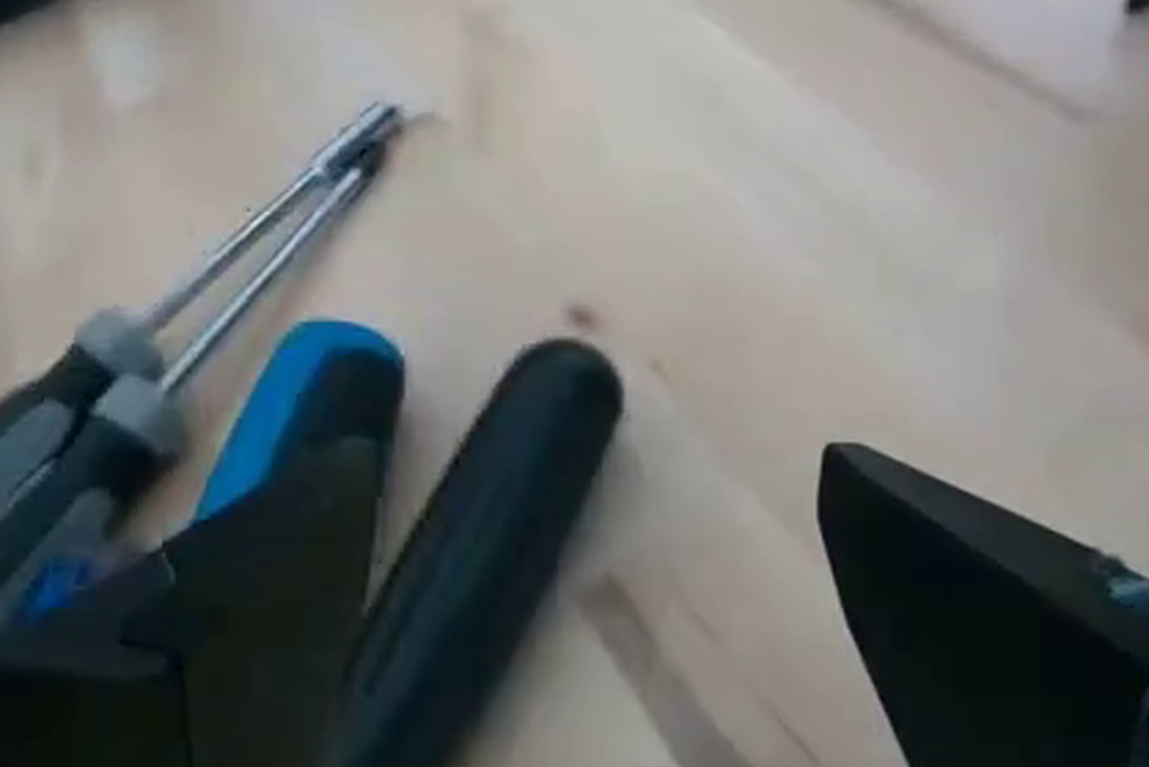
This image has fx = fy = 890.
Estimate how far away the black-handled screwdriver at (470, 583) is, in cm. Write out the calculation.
Real size ≈ 2.8 cm
Edges: (403, 549), (535, 617)
Size in pixels = √((535 − 403)² + (617 − 549)²) = 148 px
Depth = focal length × real size ÷ size in pixels = 890 × 2.8 ÷ 148 = 16.8 cm
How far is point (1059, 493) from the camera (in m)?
0.173
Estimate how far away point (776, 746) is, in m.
0.157
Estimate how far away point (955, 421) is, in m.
0.186
